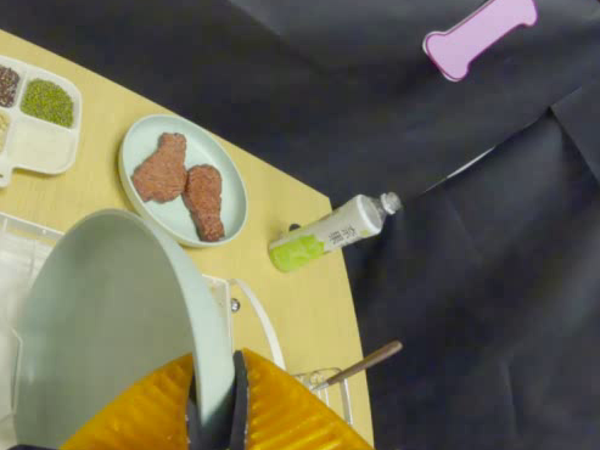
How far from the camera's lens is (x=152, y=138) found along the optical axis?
1.649 ft

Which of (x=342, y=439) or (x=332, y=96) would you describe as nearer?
(x=342, y=439)

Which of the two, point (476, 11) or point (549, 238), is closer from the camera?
point (476, 11)

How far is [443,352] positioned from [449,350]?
1.8 cm

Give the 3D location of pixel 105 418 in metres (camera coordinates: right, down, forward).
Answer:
(-0.049, 0.063, 0.085)

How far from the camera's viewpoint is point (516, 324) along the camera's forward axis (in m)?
0.90

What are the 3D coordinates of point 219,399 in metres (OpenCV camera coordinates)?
(-0.022, 0.063, 0.109)

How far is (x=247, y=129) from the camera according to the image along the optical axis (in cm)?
77.0

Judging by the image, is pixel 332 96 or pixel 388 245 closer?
pixel 332 96

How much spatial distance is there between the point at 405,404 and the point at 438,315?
31.8cm

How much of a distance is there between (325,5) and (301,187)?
43.5cm

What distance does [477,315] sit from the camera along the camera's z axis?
0.96 m

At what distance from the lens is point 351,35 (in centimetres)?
61.5

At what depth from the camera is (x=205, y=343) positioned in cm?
12.1

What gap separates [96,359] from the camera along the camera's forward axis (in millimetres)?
191

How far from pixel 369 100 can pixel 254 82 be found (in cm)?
25.0

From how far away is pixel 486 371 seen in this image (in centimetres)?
91.1
